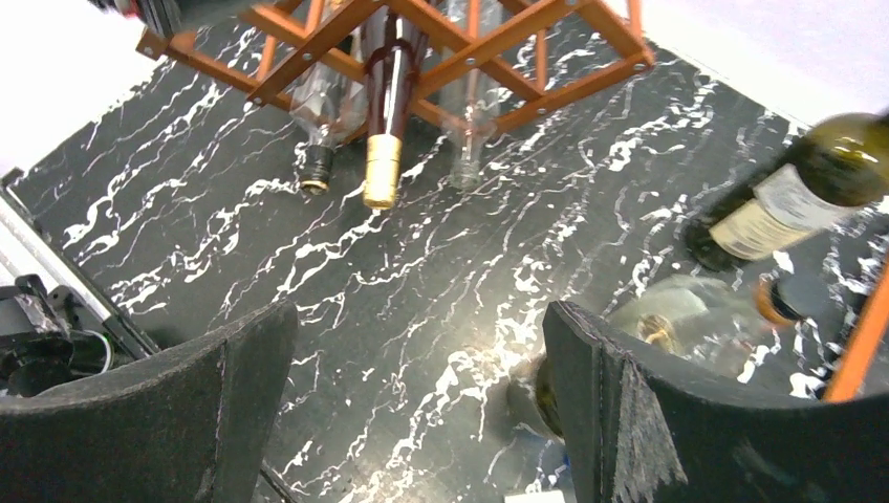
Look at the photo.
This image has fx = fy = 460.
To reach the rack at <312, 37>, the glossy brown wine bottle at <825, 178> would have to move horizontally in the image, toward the left.
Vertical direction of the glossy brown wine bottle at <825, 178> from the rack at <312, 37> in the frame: down
